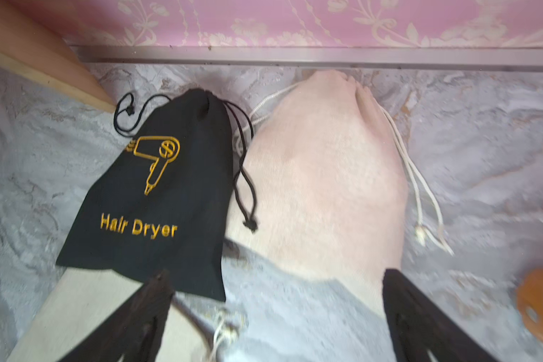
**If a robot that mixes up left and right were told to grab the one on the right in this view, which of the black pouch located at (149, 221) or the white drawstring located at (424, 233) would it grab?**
the black pouch

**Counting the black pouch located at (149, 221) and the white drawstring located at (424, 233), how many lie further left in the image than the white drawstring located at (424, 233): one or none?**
one

